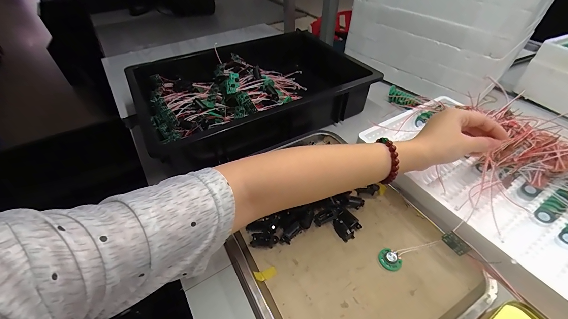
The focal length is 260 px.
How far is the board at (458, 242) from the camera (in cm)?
29.9
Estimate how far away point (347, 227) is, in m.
0.355
